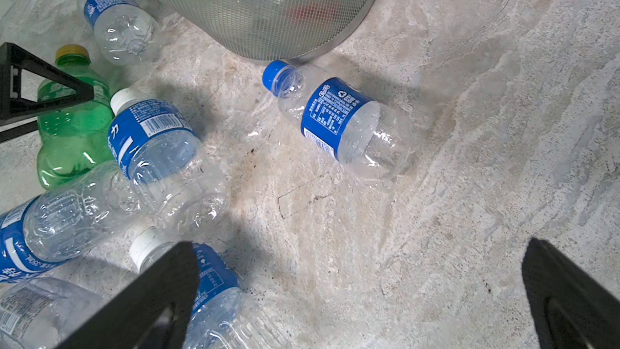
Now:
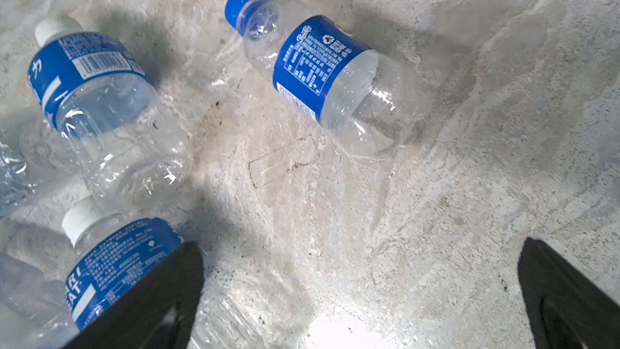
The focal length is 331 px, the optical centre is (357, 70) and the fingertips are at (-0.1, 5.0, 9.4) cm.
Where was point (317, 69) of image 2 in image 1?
[334, 115]
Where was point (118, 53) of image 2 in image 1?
[173, 114]
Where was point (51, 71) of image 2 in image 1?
[125, 132]
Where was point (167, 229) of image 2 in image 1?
[213, 252]
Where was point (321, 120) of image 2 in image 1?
[338, 155]
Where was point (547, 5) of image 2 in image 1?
[506, 65]
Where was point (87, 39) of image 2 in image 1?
[149, 105]
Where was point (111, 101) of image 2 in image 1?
[168, 153]
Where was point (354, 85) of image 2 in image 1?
[362, 126]
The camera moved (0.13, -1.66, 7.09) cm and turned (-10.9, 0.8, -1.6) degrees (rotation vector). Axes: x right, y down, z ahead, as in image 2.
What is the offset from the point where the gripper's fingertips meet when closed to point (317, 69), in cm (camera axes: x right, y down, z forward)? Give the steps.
Match in image 1: (334, 115)
Lens distortion: small, but non-square pixels can throw off triangulation
Depth by eye ≈ 18.9 cm
Right of the camera = (x − centre x) × depth ÷ focal length = (317 − 357) × 18.9 ÷ 331 = -2.3 cm
Down from the camera = (y − centre y) × depth ÷ focal length = (69 − 70) × 18.9 ÷ 331 = -0.1 cm
Offset = (right, down, depth) − fingertips = (-2.3, -0.1, 18.9) − (-0.1, 5.0, 9.4) = (-2.2, -5.1, 9.5) cm
Would the fingertips close on that exact spot? no
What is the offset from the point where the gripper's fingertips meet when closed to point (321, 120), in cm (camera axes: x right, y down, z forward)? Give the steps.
Match in image 1: (338, 155)
Lens distortion: small, but non-square pixels can throw off triangulation
Depth by eye ≈ 19.2 cm
Right of the camera ≈ -2.1 cm
Down from the camera ≈ 2.7 cm
Offset = (right, down, depth) − fingertips = (-2.1, 2.7, 19.2) − (-0.1, 5.0, 9.4) = (-2.0, -2.3, 9.8) cm
Would the fingertips close on that exact spot? no
